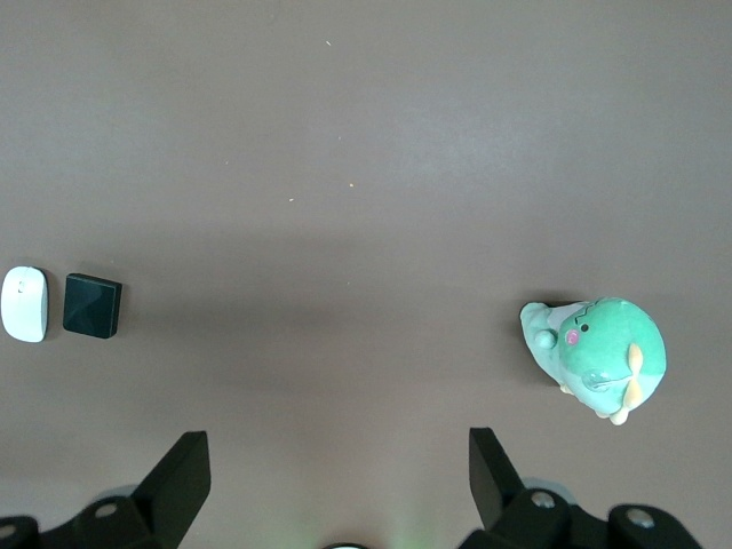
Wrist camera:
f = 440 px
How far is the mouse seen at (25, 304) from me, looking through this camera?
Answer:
62.2 centimetres.
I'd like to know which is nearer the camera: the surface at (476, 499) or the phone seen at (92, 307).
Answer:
The surface at (476, 499).
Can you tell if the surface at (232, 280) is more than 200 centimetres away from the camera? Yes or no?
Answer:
No.
